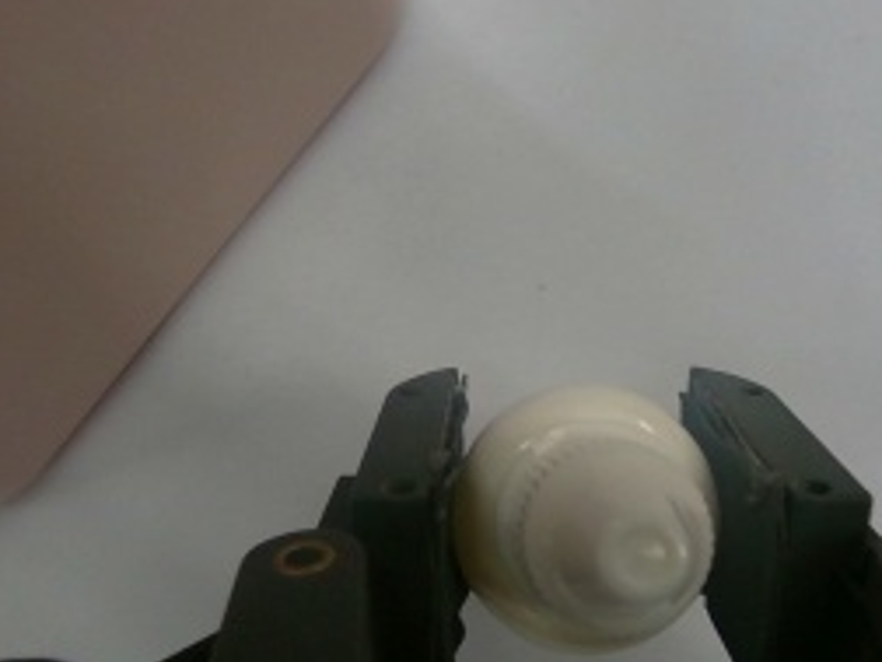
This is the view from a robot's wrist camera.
1. For the log: distance between the small cream-white bottle near column 586, row 513 and the pink box near column 15, row 194?
It's about 80 millimetres.
2. Ignore everything else; how wide is the small cream-white bottle?
28 millimetres or so.
